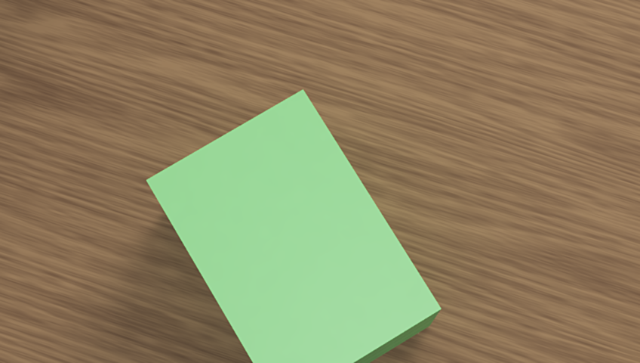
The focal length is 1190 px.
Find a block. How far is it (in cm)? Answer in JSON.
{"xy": [294, 243], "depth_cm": 33.1}
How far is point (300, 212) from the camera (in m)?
0.333
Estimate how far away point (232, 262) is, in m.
0.330
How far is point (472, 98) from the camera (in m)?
0.381
